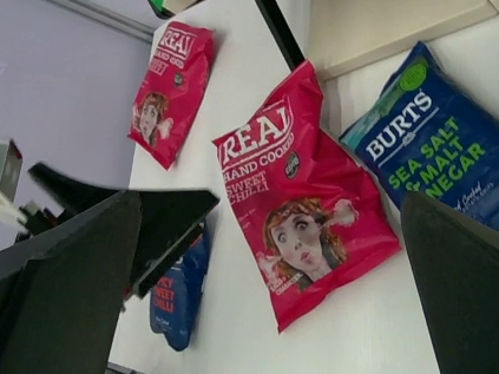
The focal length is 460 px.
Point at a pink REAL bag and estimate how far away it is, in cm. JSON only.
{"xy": [174, 85], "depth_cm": 85.6}
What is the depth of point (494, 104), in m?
0.409
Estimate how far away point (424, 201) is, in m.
0.128
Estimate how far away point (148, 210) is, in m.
0.312
